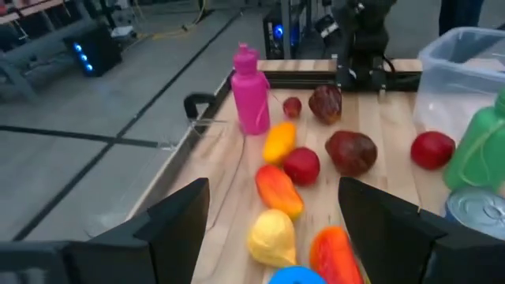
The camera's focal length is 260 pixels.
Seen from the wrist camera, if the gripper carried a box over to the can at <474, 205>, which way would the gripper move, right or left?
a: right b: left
a

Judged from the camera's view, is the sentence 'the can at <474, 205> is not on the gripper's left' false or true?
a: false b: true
b

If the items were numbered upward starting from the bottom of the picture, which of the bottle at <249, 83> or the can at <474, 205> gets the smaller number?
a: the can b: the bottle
a

